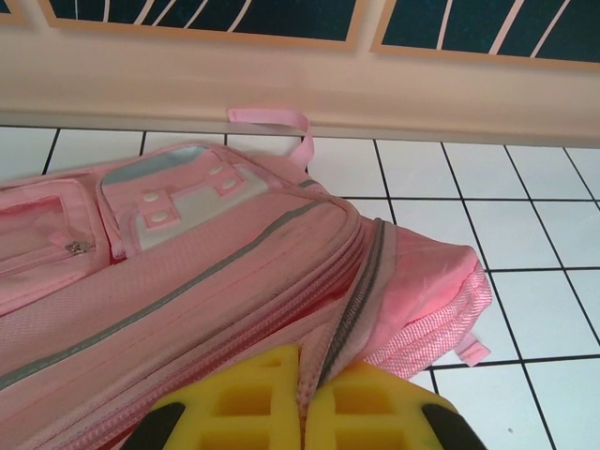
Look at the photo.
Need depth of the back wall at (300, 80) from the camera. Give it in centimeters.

46.5 cm

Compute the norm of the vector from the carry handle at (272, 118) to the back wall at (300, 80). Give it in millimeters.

63 mm

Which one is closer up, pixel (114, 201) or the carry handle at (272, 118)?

pixel (114, 201)

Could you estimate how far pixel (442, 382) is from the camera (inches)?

13.8 in

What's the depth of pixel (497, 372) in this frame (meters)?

0.363 m

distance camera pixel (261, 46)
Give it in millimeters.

423 mm

